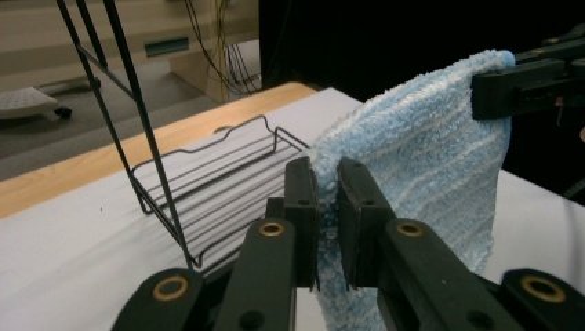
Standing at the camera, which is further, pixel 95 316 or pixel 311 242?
pixel 95 316

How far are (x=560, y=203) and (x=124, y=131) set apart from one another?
1631 mm

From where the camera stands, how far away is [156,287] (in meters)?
0.057

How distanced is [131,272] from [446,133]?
296 millimetres

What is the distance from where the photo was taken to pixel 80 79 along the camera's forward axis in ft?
5.998

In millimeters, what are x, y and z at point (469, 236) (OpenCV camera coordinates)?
(105, 42, 177)

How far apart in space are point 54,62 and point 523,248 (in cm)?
149.7

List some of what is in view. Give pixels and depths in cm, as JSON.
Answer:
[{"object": "towel", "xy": [420, 166], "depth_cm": 14.4}]

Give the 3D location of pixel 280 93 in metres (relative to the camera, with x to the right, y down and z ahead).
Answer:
(-0.026, -0.157, 0.646)

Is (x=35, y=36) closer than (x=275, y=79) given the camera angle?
Yes

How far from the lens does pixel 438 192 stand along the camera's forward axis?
0.506ft

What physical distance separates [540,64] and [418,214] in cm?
9.5

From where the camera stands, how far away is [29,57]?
1074mm

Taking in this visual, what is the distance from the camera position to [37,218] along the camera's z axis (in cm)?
32.5

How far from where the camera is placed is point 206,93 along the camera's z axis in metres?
1.860

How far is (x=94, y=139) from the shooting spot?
1.410 metres

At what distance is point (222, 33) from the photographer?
1562 millimetres

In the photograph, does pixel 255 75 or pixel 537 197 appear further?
pixel 255 75
